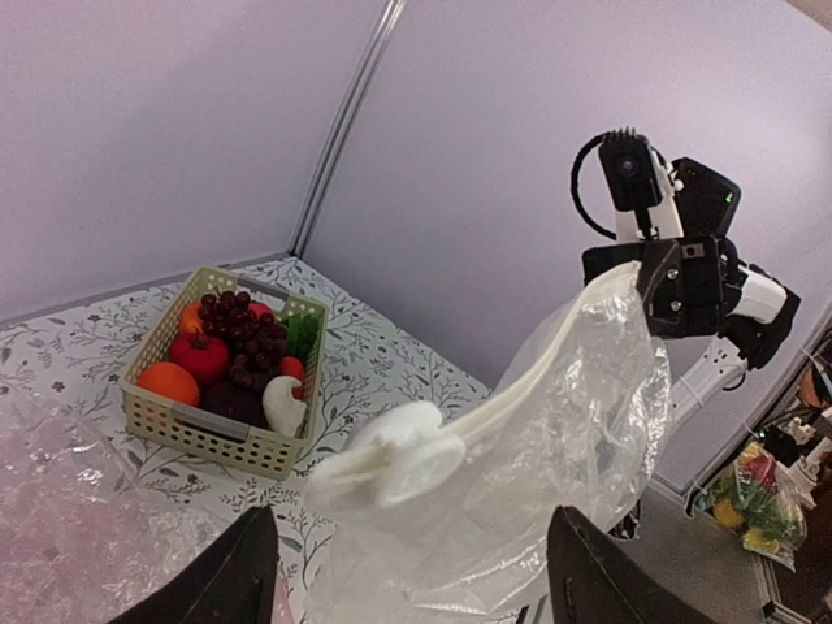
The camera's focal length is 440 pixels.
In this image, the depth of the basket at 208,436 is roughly 16.1 in.
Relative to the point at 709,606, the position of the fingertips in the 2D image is higher.
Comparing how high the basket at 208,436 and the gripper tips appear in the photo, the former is higher.
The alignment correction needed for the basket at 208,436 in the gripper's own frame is 8.3 in left and 8.3 in down.
